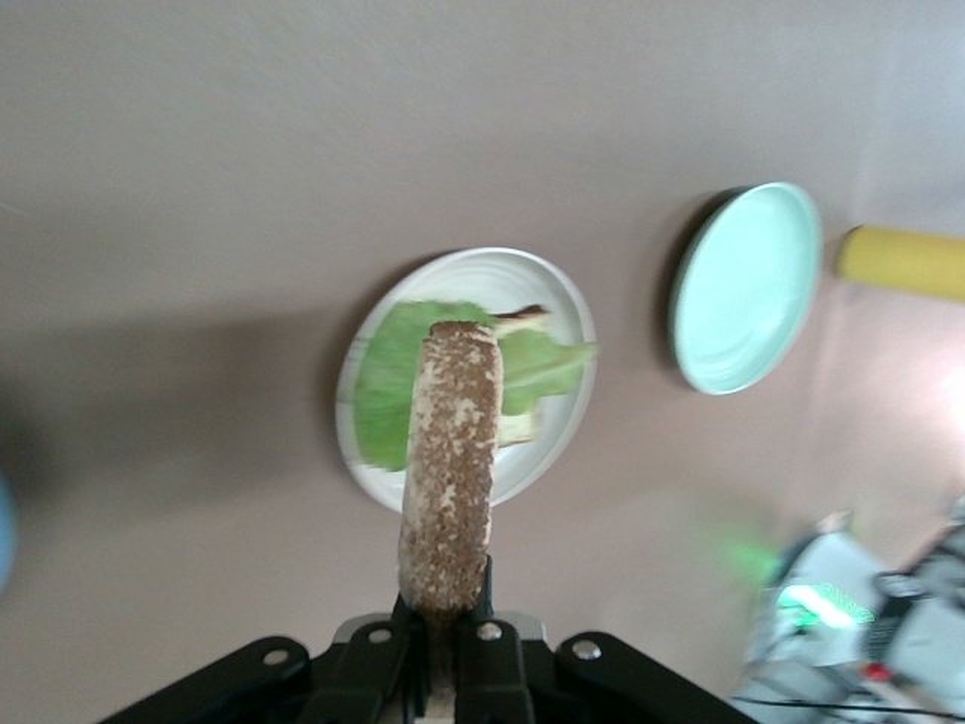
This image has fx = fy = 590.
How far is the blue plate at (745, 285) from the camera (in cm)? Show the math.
Actual size ≈ 19.7 cm
Edge pixels: (703, 391), (786, 183)
Apparent size = √((786 - 703)² + (391 - 183)²) = 224 px
Distance from the camera = focal length · actual size / apparent size = 590 · 19.7 / 224 = 51.9 cm
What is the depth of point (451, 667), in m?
0.127
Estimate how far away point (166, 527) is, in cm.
34.4
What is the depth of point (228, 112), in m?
0.292
